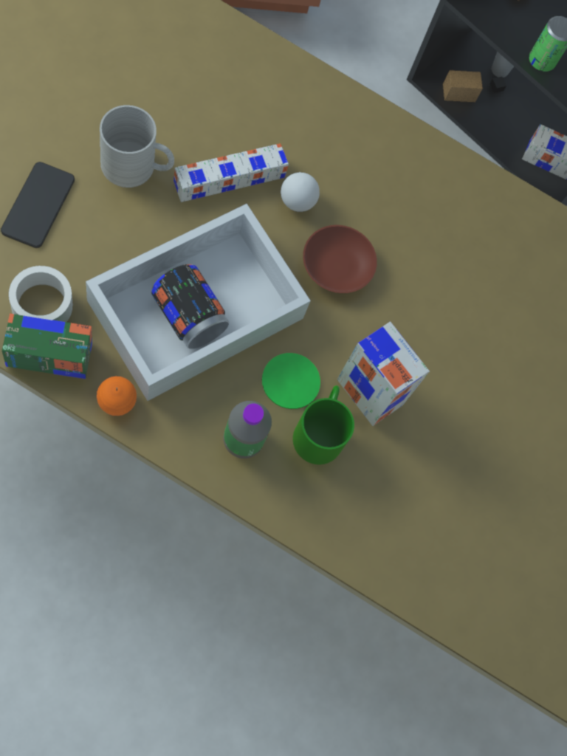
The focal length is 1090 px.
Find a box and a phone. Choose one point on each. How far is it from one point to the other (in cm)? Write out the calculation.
Box: at (47, 345), depth ≈ 167.7 cm
Phone: at (38, 204), depth ≈ 182.4 cm
Offset in the image plane ≈ 24.6 cm
Depth offset = 182.4 - 167.7 = 14.7 cm
Straight-line distance = √(offset in the image plane² + depth offset²) = √(24.6² + 14.7²) = 28.7 cm
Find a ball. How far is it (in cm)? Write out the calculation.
Position in the image: (300, 192)
Edge pixels: (281, 192), (319, 192)
Size in the image = 319 - 281 = 38 px
Real size ≈ 6.4 cm
Depth = focal length · real size / size in the image = 1090 · 6.4 / 38 = 183.6 cm
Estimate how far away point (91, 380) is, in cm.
174.3
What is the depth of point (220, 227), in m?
1.797
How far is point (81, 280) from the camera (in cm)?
179.9
